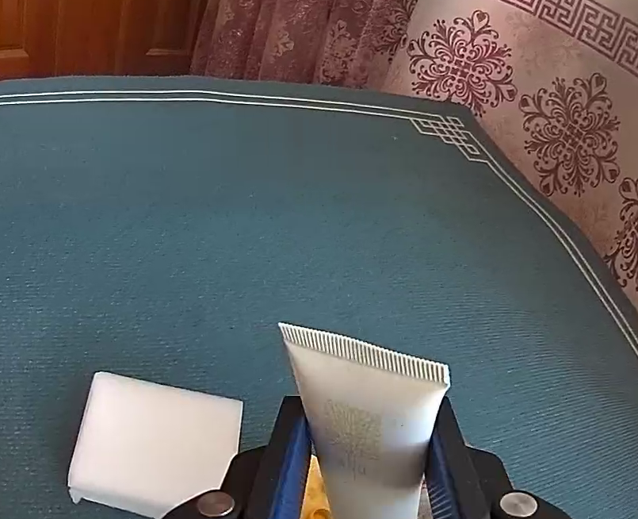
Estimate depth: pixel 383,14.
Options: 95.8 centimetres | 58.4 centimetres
58.4 centimetres
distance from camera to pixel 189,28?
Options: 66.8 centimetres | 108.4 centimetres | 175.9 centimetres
108.4 centimetres
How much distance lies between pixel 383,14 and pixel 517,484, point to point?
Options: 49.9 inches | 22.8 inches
22.8 inches
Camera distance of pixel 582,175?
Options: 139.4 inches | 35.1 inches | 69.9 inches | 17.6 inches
17.6 inches
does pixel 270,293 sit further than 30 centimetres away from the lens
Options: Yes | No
No
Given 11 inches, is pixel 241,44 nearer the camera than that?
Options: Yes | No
No
